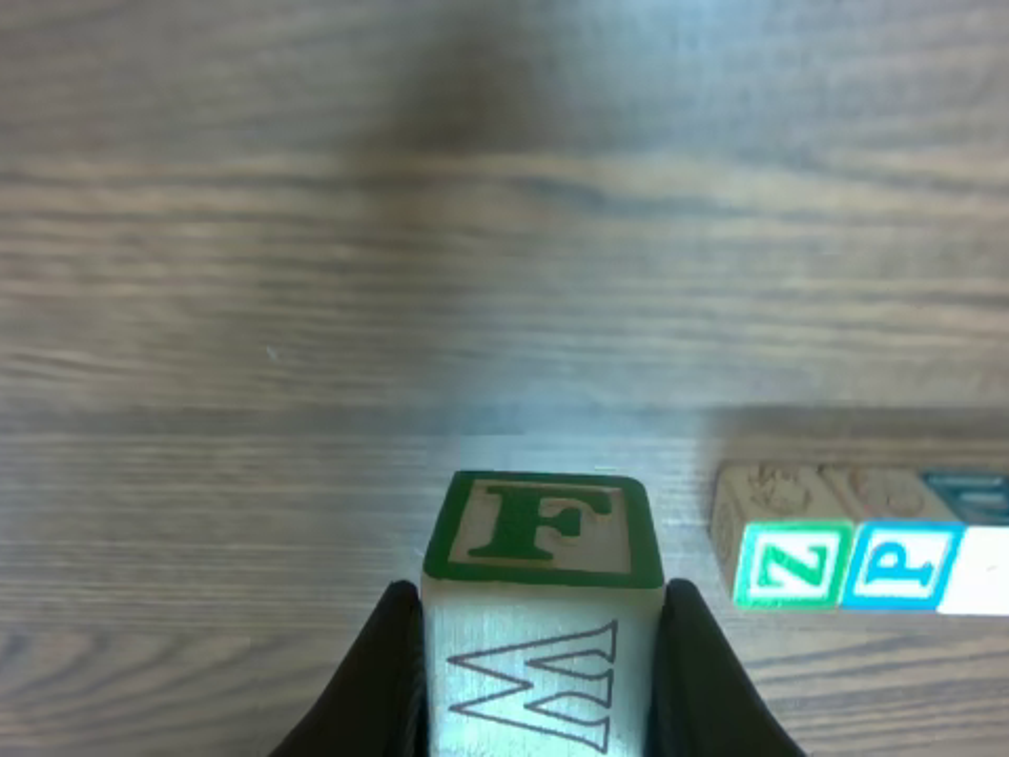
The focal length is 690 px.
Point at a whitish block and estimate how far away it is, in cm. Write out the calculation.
Pixel: (543, 568)
Endpoints: (425, 614), (656, 614)
Span in pixels = 656 − 425 = 231 px
True span ≈ 2.8 cm
Depth = focal length × true span ÷ span in pixels = 690 × 2.8 ÷ 231 = 8.4 cm
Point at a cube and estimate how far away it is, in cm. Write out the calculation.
Pixel: (783, 524)
Endpoints: (783, 465), (783, 608)
Span in pixels = 608 − 465 = 143 px
True span ≈ 4.2 cm
Depth = focal length × true span ÷ span in pixels = 690 × 4.2 ÷ 143 = 20.3 cm
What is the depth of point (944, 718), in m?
0.258
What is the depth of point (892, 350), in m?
0.196
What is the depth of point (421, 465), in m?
0.215
